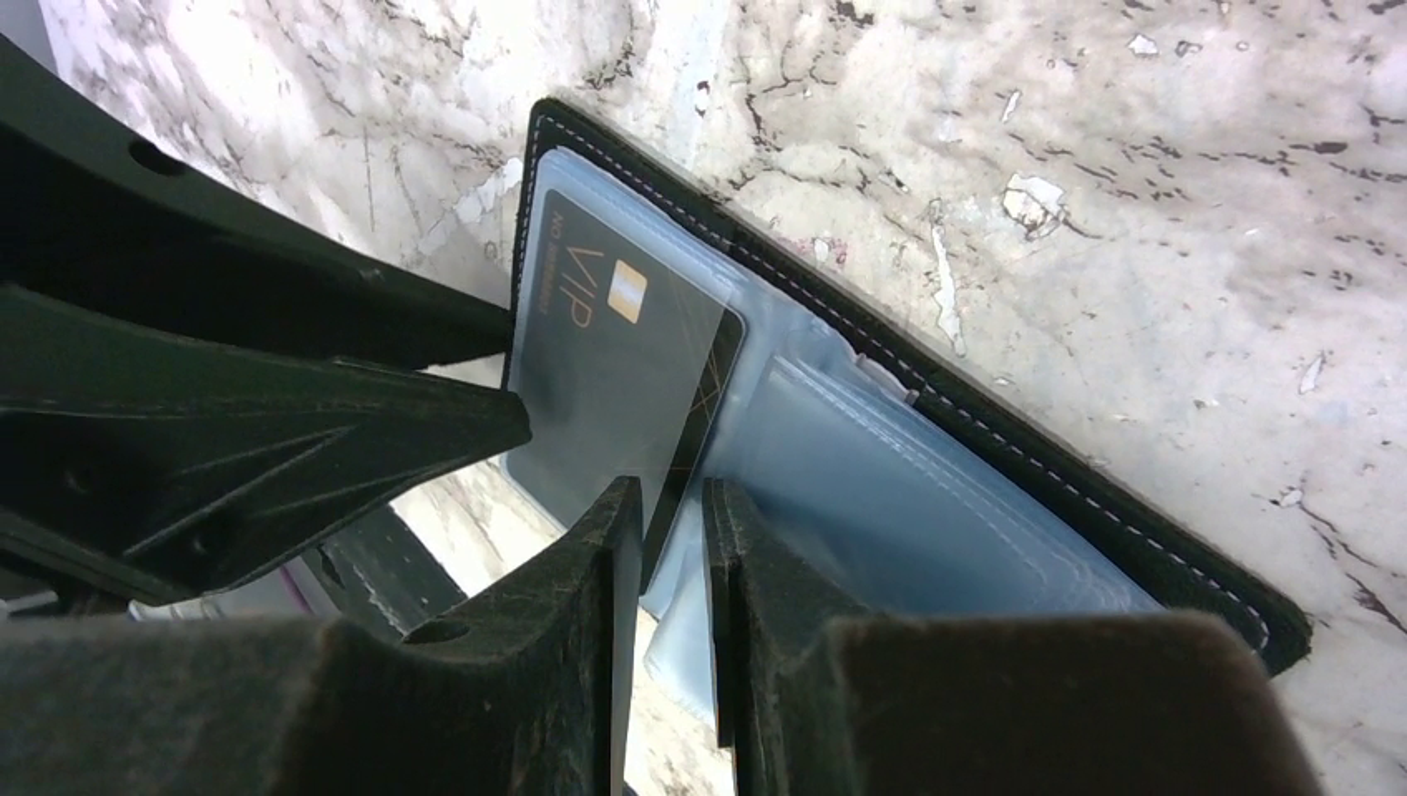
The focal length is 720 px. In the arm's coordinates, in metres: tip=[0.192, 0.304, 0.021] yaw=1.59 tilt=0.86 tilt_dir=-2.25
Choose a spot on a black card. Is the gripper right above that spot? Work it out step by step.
Black card: pixel (628, 340)
Going straight down, the gripper lands at: (683, 487)
Gap right in the picture ≈ -0.013 m
Gap up in the picture ≈ 0.029 m
Picture right, in the arm's axes = (cos(yaw), sin(yaw)) = (cos(1.59), sin(1.59)) = (-0.019, 1.000)
Picture up, in the arm's axes = (-sin(yaw), cos(yaw)) = (-1.000, -0.019)
Move = gap right × picture right + gap up × picture up = -0.013 × (-0.019, 1.000) + 0.029 × (-1.000, -0.019) = (-0.029, -0.014) m
New position = tip + move = (0.192, 0.304) + (-0.029, -0.014) = (0.163, 0.290) m
Length of the move = √((-0.029)² + (-0.014)²) = 0.032 m
Lined up (within 0.02 m)? 0.032 ≥ 0.02, so no
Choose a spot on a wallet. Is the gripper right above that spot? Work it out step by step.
Wallet: pixel (705, 365)
Going straight down, the gripper lands at: (683, 487)
Gap right in the picture ≈ 0.008 m
Gap up in the picture ≈ 0.028 m
Picture right, in the arm's axes = (cos(yaw), sin(yaw)) = (cos(1.59), sin(1.59)) = (-0.019, 1.000)
Picture up, in the arm's axes = (-sin(yaw), cos(yaw)) = (-1.000, -0.019)
Move = gap right × picture right + gap up × picture up = 0.008 × (-0.019, 1.000) + 0.028 × (-1.000, -0.019) = (-0.028, 0.007) m
New position = tip + move = (0.192, 0.304) + (-0.028, 0.007) = (0.164, 0.311) m
Length of the move = √((-0.028)² + 0.007²) = 0.029 m
Lined up (within 0.02 m)? 0.029 ≥ 0.02, so no
